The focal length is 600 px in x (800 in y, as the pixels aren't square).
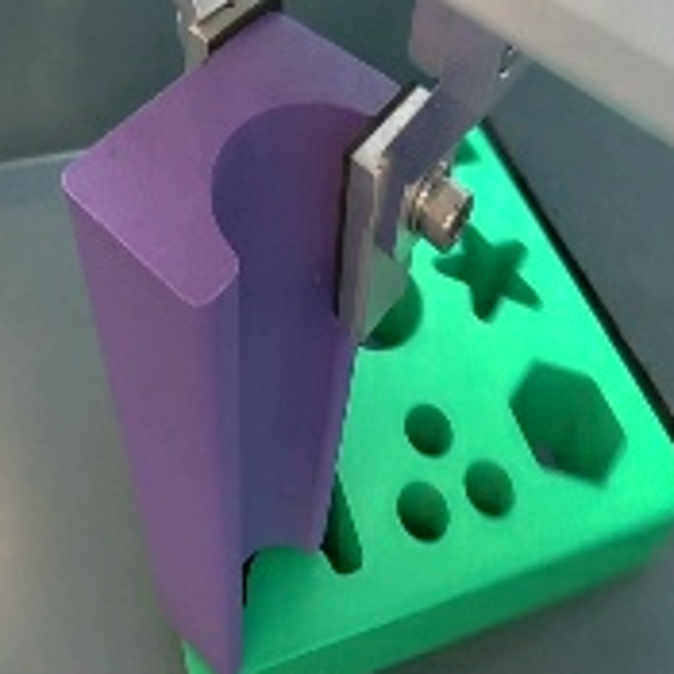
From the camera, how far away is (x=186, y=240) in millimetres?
107

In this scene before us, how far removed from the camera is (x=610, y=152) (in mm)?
409

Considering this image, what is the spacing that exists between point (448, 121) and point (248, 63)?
45mm

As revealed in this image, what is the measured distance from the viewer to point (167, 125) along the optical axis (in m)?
0.120

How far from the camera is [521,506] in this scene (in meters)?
0.266

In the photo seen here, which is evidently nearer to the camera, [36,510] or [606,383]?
[36,510]

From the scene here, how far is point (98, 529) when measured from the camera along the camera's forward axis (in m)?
0.282

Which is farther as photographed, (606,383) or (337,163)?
(606,383)

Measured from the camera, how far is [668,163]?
15.11 inches

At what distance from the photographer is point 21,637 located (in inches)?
9.89

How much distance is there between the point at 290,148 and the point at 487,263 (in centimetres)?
24.5

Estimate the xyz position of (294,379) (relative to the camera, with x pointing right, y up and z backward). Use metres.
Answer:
(-0.013, -0.009, -0.177)

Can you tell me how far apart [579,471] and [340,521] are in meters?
0.139

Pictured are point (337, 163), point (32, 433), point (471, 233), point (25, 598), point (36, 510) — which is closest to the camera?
point (337, 163)

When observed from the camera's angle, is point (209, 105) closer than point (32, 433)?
Yes

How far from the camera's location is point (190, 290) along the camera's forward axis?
10.2cm

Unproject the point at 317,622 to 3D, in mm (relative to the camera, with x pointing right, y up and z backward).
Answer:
(-8, -81, -226)

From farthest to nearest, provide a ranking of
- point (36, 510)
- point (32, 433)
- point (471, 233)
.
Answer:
point (471, 233) → point (32, 433) → point (36, 510)

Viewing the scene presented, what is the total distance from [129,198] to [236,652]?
0.455ft

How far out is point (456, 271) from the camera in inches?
14.32

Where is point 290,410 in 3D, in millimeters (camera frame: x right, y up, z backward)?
(-15, -17, -186)

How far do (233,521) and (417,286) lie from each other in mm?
195

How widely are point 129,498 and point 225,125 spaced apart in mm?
213
